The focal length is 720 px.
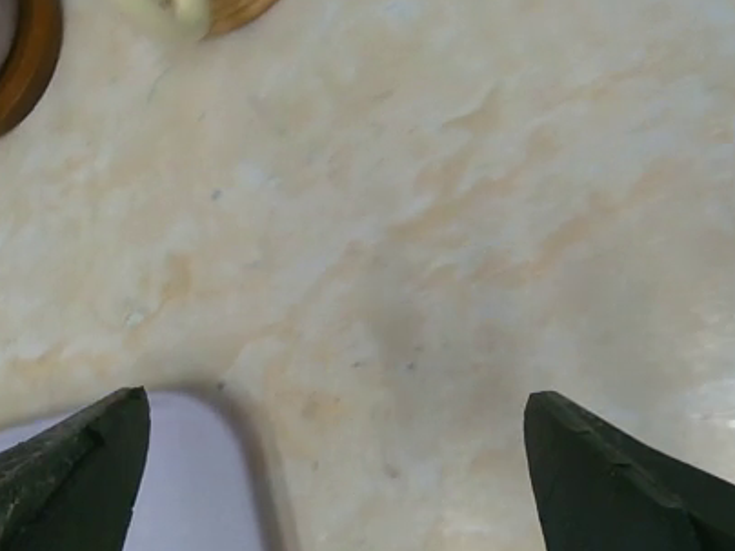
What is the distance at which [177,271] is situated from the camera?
0.299m

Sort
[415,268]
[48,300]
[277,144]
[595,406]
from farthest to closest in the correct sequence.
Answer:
1. [48,300]
2. [277,144]
3. [415,268]
4. [595,406]

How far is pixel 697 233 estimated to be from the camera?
9.78 inches

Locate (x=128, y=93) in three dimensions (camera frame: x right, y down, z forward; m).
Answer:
(-0.106, -0.080, 0.315)

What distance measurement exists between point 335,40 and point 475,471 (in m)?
0.178

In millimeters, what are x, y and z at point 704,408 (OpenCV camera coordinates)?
(115, 45, 241)

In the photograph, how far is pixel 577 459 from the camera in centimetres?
11.6

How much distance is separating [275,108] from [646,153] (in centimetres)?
14.5

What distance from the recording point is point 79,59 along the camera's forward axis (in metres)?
0.324

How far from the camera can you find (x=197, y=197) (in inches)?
11.82

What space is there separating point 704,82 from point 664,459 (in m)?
0.192

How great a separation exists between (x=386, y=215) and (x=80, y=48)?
6.52 inches

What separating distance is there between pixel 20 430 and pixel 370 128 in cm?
20.0

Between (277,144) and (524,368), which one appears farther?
(277,144)

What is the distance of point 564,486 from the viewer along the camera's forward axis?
0.403 feet

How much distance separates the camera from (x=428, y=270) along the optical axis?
0.271 meters

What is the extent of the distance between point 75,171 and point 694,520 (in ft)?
0.984

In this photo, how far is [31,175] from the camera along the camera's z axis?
0.324m

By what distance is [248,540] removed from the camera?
275mm

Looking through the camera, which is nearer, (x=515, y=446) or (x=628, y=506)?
(x=628, y=506)

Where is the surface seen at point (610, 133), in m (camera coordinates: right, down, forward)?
(0.087, -0.051, 0.260)

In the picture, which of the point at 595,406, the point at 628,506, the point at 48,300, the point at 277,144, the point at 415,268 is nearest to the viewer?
the point at 628,506

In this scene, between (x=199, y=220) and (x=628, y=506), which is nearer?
(x=628, y=506)
